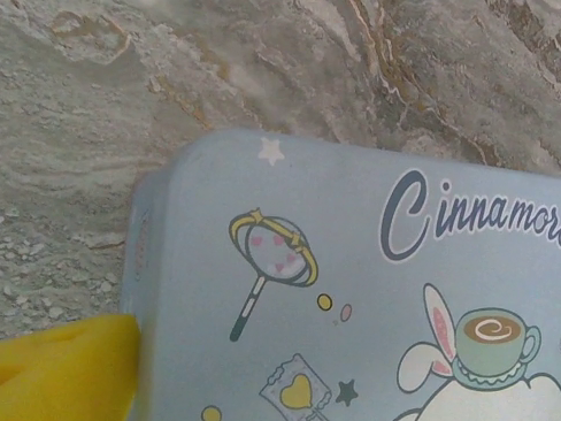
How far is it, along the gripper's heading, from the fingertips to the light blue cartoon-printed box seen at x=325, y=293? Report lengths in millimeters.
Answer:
9 millimeters
